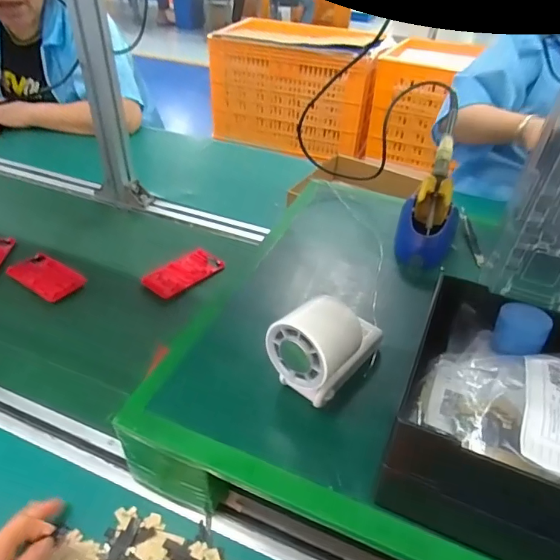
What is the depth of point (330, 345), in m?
0.395
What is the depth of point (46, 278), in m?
0.694
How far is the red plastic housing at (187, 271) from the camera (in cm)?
72.5
